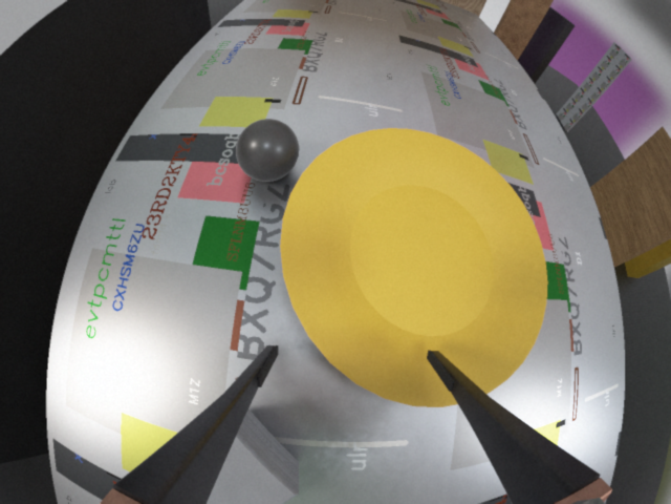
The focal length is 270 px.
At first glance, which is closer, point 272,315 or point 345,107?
point 272,315

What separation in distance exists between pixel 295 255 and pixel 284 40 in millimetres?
300

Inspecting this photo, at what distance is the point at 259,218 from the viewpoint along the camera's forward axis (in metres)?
0.17

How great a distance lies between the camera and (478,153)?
228 mm

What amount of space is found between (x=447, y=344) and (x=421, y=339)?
0.057ft

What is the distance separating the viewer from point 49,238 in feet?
0.86

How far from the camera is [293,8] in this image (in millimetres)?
321

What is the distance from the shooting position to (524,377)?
0.505 ft

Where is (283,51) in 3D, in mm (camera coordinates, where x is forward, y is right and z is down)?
(256, -61, -235)

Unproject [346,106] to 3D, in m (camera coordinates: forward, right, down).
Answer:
(0.226, 0.010, -0.133)

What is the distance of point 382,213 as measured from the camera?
182mm

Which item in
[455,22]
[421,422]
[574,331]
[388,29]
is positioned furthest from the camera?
[455,22]

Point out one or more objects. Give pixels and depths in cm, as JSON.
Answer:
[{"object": "ball", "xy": [267, 150], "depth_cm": 15.0}, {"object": "cube", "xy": [256, 468], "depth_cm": 8.6}, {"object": "plate", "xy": [412, 265], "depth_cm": 17.1}]

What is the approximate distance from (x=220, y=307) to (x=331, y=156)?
0.12 meters

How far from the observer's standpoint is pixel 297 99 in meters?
0.22

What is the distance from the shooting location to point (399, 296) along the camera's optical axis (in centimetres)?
16.2

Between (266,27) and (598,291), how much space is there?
52.7cm

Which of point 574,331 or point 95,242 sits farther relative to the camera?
point 574,331
